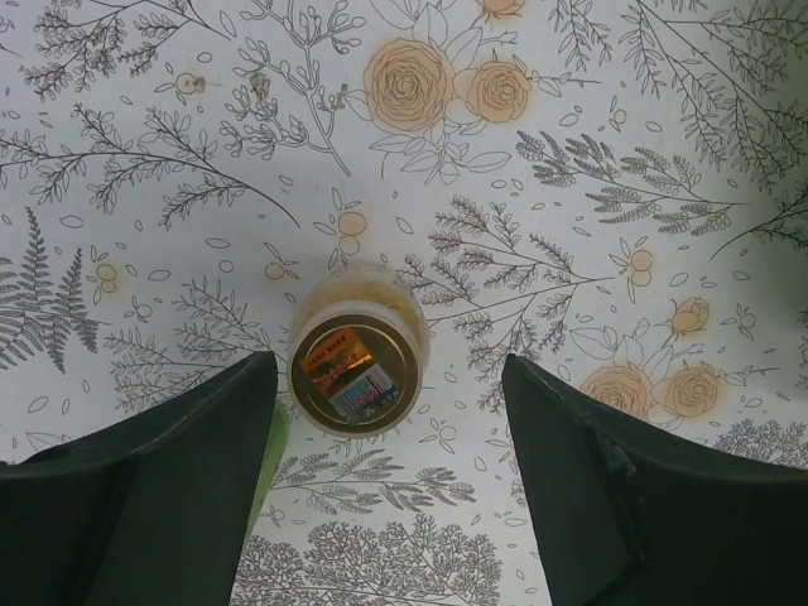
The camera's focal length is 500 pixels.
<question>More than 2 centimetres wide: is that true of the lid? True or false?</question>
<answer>True.</answer>
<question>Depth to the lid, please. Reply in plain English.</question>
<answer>About 14.1 centimetres from the camera.</answer>
